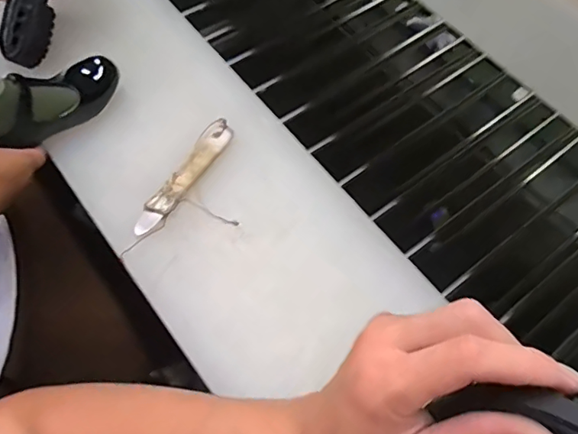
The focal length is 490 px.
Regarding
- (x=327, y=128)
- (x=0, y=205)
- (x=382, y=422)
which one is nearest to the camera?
(x=382, y=422)

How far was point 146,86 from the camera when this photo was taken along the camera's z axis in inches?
24.80

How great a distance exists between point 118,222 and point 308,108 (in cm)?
31.1

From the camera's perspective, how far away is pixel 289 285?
1.693 ft

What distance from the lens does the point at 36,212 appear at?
2.050ft

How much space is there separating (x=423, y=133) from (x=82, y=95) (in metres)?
0.435

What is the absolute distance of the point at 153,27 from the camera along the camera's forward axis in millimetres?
699

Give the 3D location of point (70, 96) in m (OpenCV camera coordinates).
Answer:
(-0.241, -0.133, 0.570)

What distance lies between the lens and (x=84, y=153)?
57.4 centimetres

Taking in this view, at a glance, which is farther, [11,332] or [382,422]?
[11,332]

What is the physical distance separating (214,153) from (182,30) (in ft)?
0.792

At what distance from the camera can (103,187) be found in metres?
0.552

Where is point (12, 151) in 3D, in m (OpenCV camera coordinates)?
(-0.281, -0.066, 0.525)

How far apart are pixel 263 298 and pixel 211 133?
209 millimetres

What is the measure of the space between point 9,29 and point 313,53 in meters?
0.410

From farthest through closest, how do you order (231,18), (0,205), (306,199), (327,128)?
(231,18) > (327,128) > (306,199) > (0,205)

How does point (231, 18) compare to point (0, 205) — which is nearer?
point (0, 205)

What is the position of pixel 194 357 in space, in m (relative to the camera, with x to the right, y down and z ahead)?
(-0.093, 0.139, 0.488)

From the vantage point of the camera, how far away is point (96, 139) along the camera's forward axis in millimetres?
589

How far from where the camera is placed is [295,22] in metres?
0.852

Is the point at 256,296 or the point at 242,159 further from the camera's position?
the point at 242,159

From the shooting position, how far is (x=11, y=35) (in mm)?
636

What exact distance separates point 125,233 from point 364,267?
259 mm
